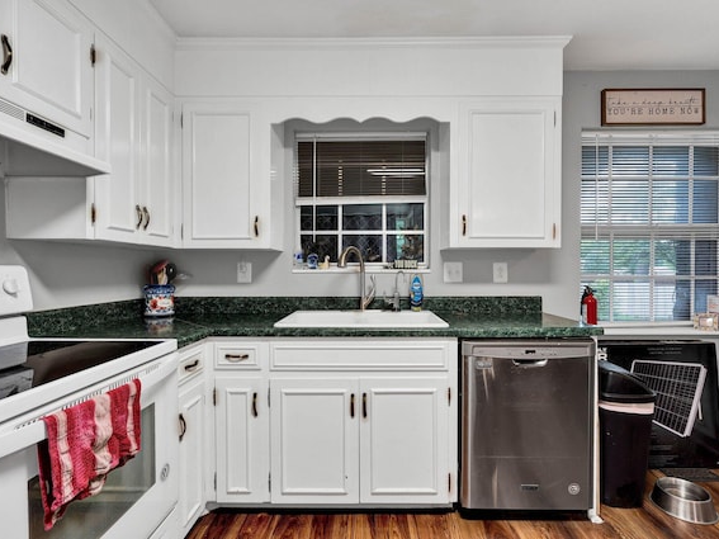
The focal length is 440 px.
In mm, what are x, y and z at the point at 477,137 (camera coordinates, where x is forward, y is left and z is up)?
(2290, -614, 685)

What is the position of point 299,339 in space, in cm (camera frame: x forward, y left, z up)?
(198, 26, -31)

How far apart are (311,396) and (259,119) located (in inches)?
56.1

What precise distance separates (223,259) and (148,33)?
1.19m

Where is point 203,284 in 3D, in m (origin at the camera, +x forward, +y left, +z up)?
(2.63, 0.92, -0.09)

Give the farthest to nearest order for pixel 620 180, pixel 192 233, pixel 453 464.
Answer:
pixel 620 180, pixel 192 233, pixel 453 464

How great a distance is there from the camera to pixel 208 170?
234cm

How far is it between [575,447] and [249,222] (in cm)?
189

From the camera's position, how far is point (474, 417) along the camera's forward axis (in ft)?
6.33

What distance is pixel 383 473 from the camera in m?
1.99

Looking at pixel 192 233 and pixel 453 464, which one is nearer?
pixel 453 464

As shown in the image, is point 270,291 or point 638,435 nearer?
point 638,435

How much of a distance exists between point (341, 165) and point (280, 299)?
35.4 inches

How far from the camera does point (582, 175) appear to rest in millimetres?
2776

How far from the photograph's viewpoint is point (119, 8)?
1850 millimetres

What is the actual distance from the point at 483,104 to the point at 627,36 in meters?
0.84

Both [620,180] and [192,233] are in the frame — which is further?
[620,180]

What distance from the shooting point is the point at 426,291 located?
8.59 ft

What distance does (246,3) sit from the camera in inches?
80.2

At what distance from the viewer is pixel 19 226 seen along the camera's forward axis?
1.65 m

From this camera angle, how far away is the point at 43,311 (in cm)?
178

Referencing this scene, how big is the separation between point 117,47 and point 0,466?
1626 millimetres

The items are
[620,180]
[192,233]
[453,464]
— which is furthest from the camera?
[620,180]
